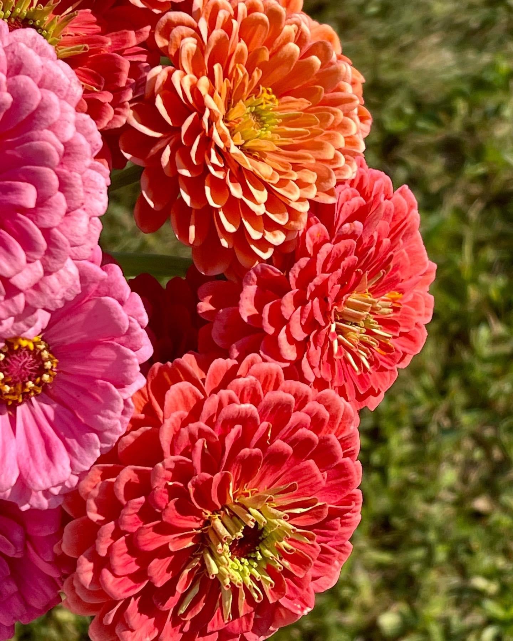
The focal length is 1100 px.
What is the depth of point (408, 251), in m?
0.379
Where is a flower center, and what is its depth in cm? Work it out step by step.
Location: (243, 548)
Endpoints: (182, 614), (273, 504)
Apparent span = sqrt((273 - 182)^2 + (614 - 504)^2) = 143 px
Real span: about 4.4 cm
Depth = focal length * real span / apparent span = 1100 * 4.4 / 143 = 33.8 cm
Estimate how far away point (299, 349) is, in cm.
35.0
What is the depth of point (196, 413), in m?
0.329
